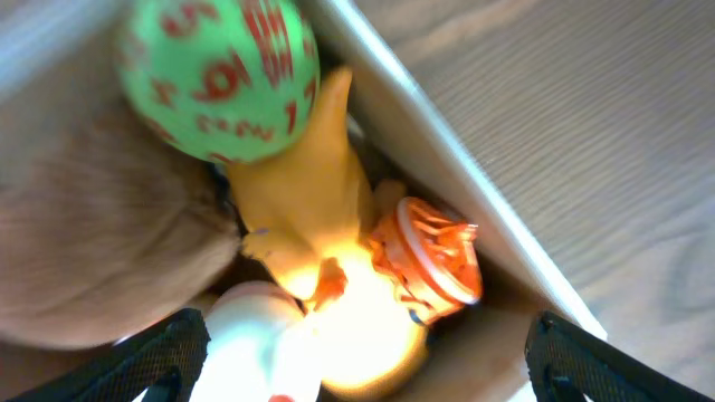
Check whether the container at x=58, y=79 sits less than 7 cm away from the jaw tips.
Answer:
No.
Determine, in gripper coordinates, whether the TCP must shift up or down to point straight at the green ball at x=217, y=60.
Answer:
Up.
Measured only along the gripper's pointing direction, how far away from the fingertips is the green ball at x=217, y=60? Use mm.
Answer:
About 41 mm.
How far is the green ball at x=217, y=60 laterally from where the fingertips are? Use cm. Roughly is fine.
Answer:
Left 4 cm.
